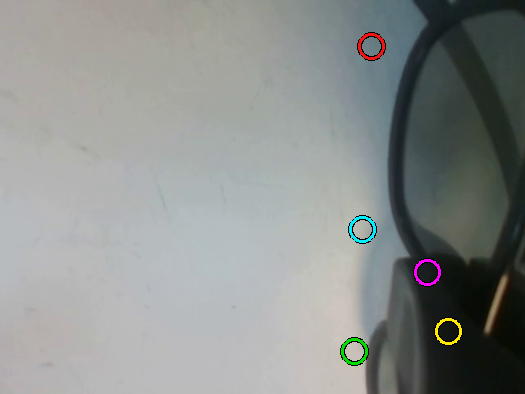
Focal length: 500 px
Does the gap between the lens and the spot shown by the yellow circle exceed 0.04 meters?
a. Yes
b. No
a.
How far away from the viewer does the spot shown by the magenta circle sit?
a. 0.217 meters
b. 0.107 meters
b.
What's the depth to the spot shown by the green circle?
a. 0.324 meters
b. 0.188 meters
b.
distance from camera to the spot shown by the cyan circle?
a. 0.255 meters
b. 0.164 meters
b.
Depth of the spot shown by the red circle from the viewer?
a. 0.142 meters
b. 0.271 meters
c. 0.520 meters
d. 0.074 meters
a.
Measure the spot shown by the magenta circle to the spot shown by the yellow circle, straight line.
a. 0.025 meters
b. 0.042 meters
a.
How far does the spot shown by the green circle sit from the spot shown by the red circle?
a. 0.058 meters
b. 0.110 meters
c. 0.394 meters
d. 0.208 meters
b.
